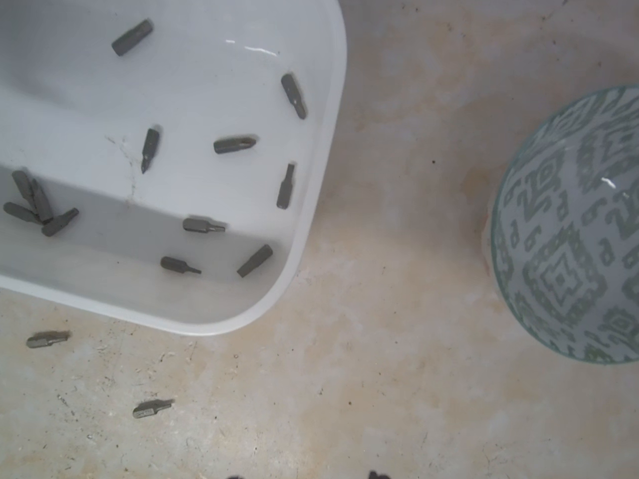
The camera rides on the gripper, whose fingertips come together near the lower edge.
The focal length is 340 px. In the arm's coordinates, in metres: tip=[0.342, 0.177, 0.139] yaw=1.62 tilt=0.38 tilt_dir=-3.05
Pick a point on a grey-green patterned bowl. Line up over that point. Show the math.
Grey-green patterned bowl: pixel (618, 222)
Spot straight below the gripper: (314, 351)
Error right in the image: about 0.176 m
Error up in the image: about 0.077 m
Image right, in the arm's axes = (cos(yaw), sin(yaw)) = (cos(1.62), sin(1.62)) = (-0.049, 0.999)
Image up, in the arm's axes = (-sin(yaw), cos(yaw)) = (-0.999, -0.049)
Move = error right * image right + error up * image up = 0.176 * (-0.049, 0.999) + 0.077 * (-0.999, -0.049) = (-0.086, 0.172) m
Target = tip + move = (0.342, 0.177) + (-0.086, 0.172) = (0.256, 0.349) m
Distance to move = sqrt((-0.086)^2 + 0.172^2) = 0.192 m
Lined up before moving (within 0.02 m)? 0.192 >= 0.02, so no
